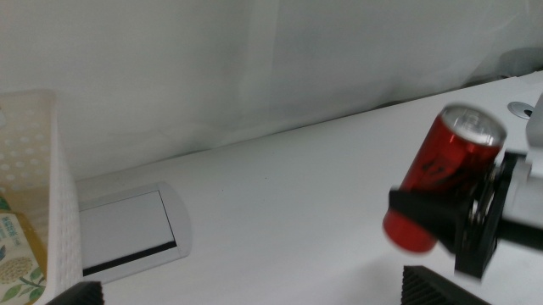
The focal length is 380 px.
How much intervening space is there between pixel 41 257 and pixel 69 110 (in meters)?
0.159

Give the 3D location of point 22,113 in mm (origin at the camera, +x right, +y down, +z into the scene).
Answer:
(-265, -43, 403)

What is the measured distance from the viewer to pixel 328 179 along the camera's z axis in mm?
507

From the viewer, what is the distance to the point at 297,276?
1.361 feet

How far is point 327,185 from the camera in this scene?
499 mm

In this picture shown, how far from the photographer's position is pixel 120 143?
488 millimetres

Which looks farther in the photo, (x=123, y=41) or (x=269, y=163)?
(x=269, y=163)

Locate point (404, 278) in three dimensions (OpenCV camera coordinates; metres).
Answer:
(0.037, 0.036, 0.112)

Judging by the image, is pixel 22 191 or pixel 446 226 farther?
pixel 22 191

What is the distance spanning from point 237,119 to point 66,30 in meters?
0.243

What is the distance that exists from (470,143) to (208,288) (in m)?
0.289

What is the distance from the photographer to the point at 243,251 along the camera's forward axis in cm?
43.7

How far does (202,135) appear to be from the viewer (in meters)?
0.543

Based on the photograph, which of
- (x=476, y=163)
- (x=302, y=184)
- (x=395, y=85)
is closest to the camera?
(x=476, y=163)

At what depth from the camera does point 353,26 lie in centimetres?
53.2

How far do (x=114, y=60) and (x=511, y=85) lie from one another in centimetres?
60.4

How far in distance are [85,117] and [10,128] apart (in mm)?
73

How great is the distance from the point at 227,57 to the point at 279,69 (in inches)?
3.28

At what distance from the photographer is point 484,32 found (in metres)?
0.691

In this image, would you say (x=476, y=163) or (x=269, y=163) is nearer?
(x=476, y=163)

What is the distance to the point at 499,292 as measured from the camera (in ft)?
1.334

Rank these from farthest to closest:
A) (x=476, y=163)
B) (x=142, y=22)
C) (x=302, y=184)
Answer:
(x=302, y=184) > (x=142, y=22) > (x=476, y=163)

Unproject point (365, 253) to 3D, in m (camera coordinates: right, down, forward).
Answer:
(0.101, 0.112, 0.433)
